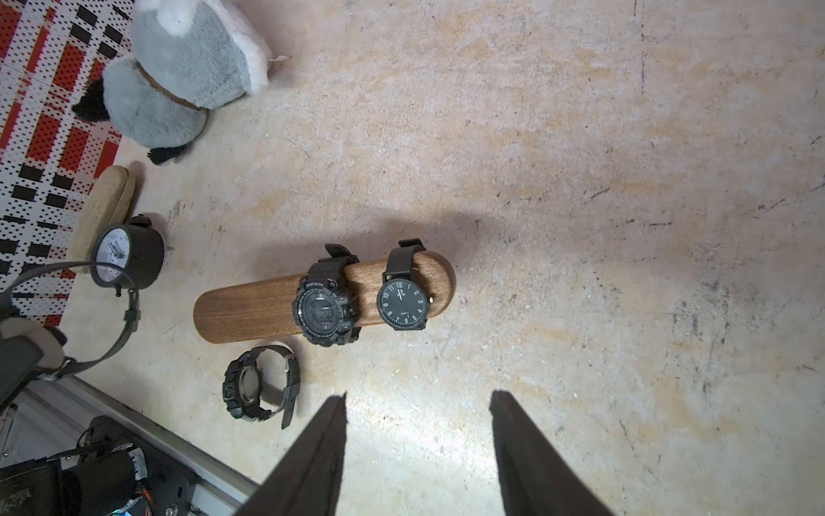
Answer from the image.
**Question:** What distance separates the brown wooden stand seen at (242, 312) from the camera in mm? Just the number.
**Answer:** 267

**Question:** right shift needed to reach the chunky watch seen at (325, 305)?
**Answer:** no

**Question:** Do we move right or left to line up with the brown wooden stand?
**Answer:** left

**Question:** How far must the jaws travel forward to reach the level of the chunky watch seen at (325, 305) in mm? Just the number.
**Answer:** 123

